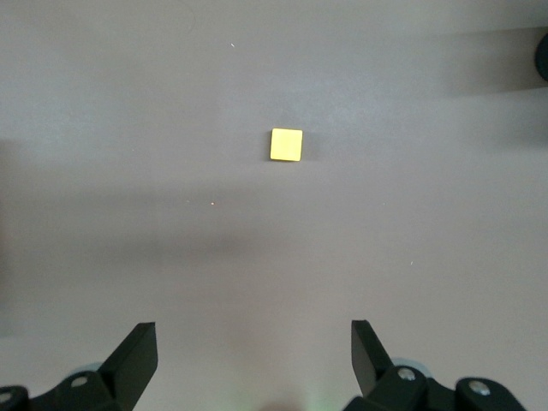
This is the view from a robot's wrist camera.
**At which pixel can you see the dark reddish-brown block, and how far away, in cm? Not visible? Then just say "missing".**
missing

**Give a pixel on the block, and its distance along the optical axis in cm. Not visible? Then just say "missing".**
column 286, row 145, 55 cm

